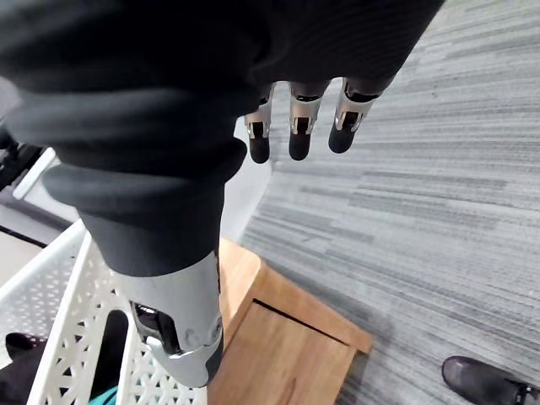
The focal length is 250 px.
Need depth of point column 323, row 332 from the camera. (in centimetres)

41.1

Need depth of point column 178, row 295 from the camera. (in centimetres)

6.8

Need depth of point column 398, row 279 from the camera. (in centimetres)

57.6

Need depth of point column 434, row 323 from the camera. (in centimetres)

50.1

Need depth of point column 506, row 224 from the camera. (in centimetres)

51.5

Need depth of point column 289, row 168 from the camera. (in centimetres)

102.3

